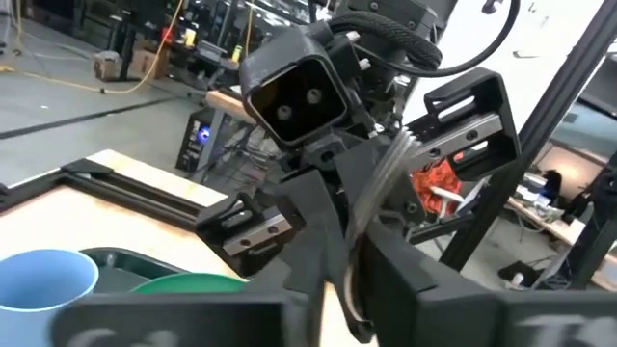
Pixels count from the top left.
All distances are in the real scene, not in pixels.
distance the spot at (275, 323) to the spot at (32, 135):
281 cm
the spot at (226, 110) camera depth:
170 cm
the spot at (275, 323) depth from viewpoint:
4 cm
